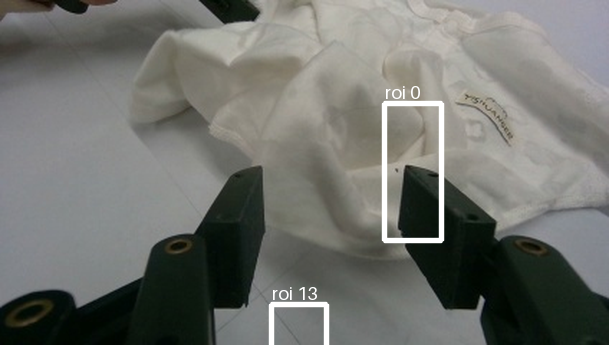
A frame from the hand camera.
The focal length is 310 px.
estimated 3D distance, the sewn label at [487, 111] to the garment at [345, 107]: 12.8 centimetres
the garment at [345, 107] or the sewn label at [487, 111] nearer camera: The garment
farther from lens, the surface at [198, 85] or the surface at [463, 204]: The surface at [198, 85]
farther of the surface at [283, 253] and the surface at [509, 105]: The surface at [509, 105]
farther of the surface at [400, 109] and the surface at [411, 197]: The surface at [400, 109]
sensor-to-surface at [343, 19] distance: 21.8 centimetres
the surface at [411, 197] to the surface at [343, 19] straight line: 17.0 centimetres
